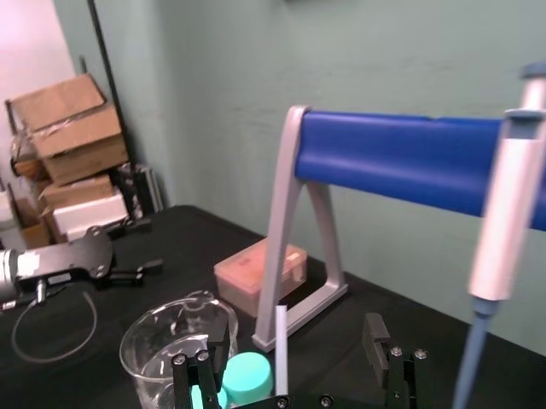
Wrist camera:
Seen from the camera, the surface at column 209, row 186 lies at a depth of 134.2 cm.
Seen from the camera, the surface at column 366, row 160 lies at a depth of 29.9 cm.
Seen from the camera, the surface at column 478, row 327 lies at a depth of 22.8 cm.
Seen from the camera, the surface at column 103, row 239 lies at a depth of 41.4 cm.
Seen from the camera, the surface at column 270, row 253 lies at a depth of 37.8 cm.
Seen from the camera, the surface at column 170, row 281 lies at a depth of 55.8 cm.
